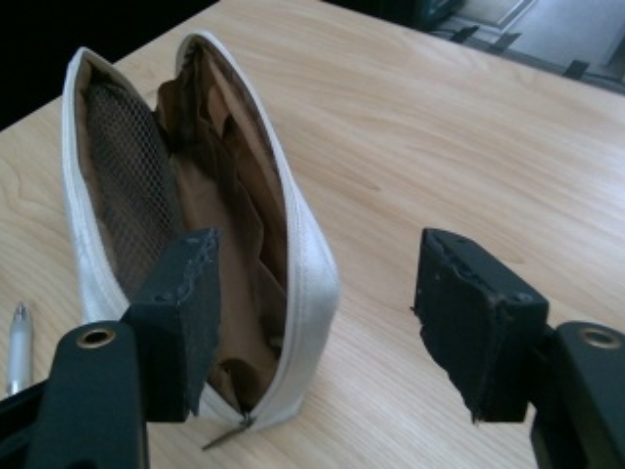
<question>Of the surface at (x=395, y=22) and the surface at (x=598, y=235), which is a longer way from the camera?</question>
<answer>The surface at (x=395, y=22).</answer>
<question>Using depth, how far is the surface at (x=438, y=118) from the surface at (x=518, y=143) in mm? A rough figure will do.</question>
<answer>About 60 mm.</answer>
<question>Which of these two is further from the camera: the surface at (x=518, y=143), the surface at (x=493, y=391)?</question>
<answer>The surface at (x=518, y=143).</answer>
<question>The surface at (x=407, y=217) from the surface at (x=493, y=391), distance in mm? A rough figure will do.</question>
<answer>About 208 mm.</answer>
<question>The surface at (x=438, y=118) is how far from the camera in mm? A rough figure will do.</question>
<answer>About 334 mm.</answer>
